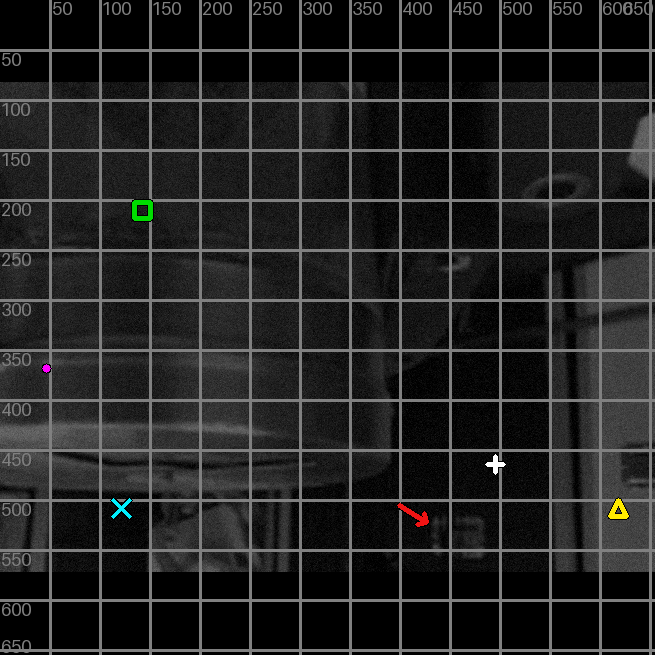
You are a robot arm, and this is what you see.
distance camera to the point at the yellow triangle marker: 184 centimetres
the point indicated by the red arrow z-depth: 210 centimetres
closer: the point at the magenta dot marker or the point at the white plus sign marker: the point at the magenta dot marker
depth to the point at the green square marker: 6 centimetres
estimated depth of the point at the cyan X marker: 232 centimetres
